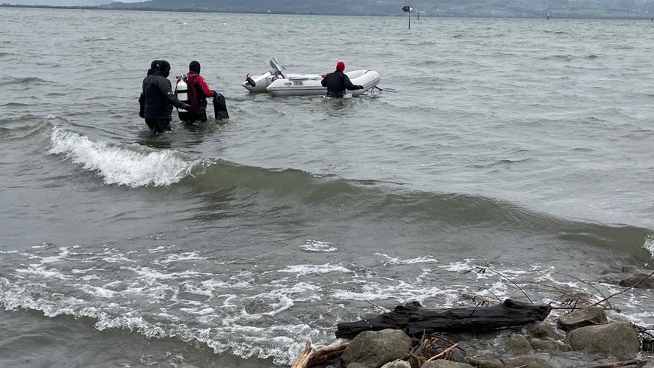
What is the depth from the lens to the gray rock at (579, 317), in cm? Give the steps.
Opposite edges: (557, 324), (605, 313)
Physical size across the line of sight ~ 34.0 cm
Size in the image = sqrt((605 - 557)**2 + (324 - 313)**2) = 49 px
Focal length ~ 700 px
Depth = focal length * physical size / size in the image = 700 * 34.0 / 49 = 485.7 cm
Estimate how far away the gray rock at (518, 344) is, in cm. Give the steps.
Opposite edges: (504, 348), (532, 348)
Physical size across the line of sight ~ 18.0 cm
Size in the image = 532 - 504 = 28 px
Depth = focal length * physical size / size in the image = 700 * 18.0 / 28 = 450.0 cm
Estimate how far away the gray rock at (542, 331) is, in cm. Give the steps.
Opposite edges: (527, 331), (562, 335)
Physical size across the line of sight ~ 23.8 cm
Size in the image = sqrt((562 - 527)**2 + (335 - 331)**2) = 35 px
Depth = focal length * physical size / size in the image = 700 * 23.8 / 35 = 476.0 cm
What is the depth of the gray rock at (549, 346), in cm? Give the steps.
Opposite edges: (530, 344), (569, 348)
Physical size across the line of sight ~ 25.6 cm
Size in the image = sqrt((569 - 530)**2 + (348 - 344)**2) = 39 px
Depth = focal length * physical size / size in the image = 700 * 25.6 / 39 = 459.5 cm
